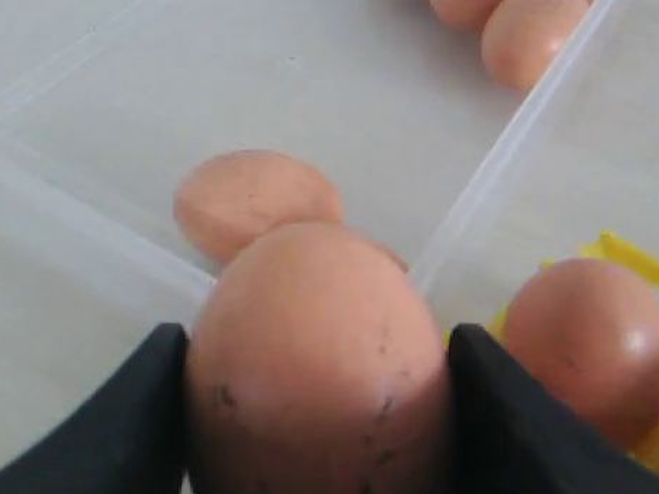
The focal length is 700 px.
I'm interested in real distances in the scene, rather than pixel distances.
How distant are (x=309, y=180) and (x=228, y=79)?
130mm

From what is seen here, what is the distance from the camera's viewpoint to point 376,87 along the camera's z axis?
0.334 metres

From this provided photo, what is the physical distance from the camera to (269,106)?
33.0 centimetres

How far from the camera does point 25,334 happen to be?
256 millimetres

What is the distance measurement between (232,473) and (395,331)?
0.094ft

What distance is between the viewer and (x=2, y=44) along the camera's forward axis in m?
0.332

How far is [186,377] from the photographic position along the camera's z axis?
10.6 cm

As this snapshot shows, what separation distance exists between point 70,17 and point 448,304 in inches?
9.72

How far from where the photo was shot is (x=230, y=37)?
369 mm

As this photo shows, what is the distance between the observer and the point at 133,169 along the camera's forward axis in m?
0.307

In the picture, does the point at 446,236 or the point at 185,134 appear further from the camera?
the point at 185,134

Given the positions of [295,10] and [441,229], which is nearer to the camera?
[441,229]

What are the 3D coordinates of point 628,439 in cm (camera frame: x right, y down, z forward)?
(7.0, 4.4, 17.0)

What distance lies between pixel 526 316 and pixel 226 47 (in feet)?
0.804

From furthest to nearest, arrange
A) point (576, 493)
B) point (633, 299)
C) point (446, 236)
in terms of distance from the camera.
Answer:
point (446, 236) → point (633, 299) → point (576, 493)

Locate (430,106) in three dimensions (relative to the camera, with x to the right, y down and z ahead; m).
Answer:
(0.047, -0.065, 0.323)

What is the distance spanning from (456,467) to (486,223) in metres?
0.171

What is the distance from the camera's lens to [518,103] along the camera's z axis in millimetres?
320

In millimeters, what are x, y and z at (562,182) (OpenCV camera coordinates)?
(95, -27, 288)

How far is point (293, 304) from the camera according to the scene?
0.098m

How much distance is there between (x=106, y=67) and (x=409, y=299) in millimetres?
298

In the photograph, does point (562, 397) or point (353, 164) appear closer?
point (562, 397)

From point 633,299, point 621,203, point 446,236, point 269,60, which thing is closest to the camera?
point 633,299
